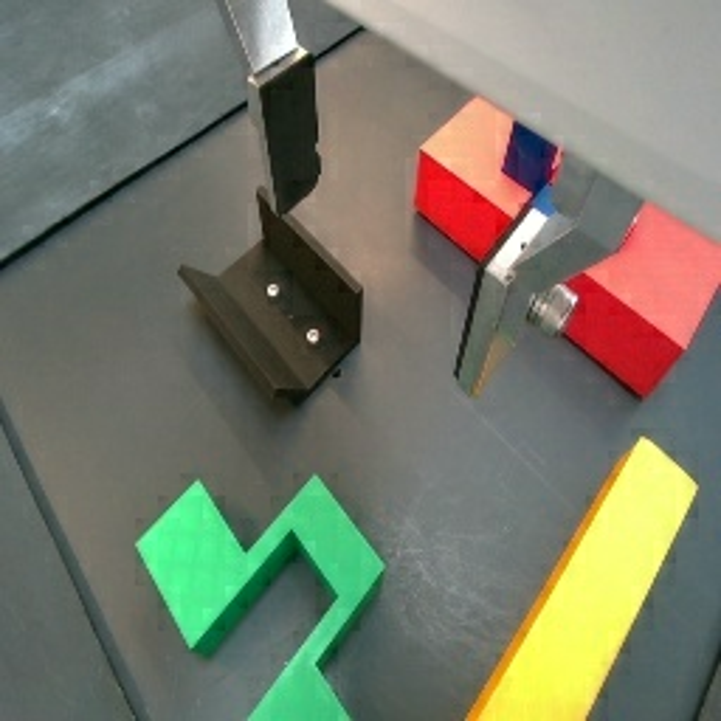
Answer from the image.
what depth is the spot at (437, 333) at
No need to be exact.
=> 36 centimetres.
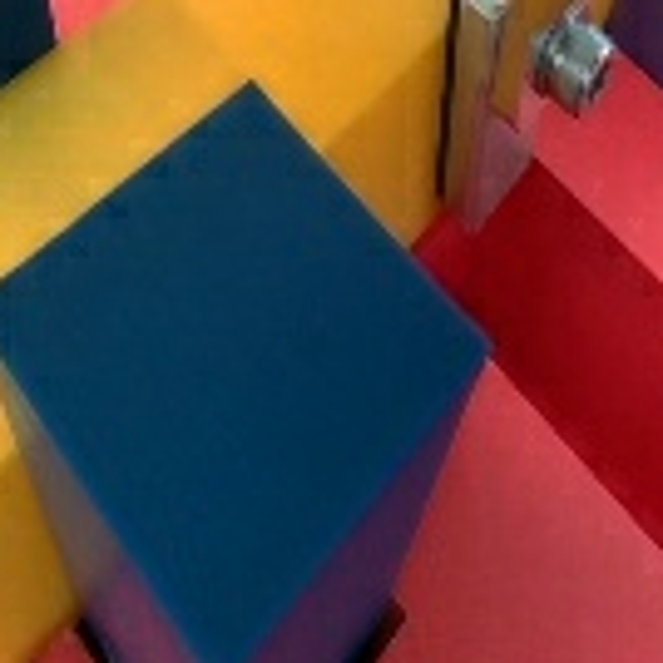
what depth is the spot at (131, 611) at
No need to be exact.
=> 7 centimetres.
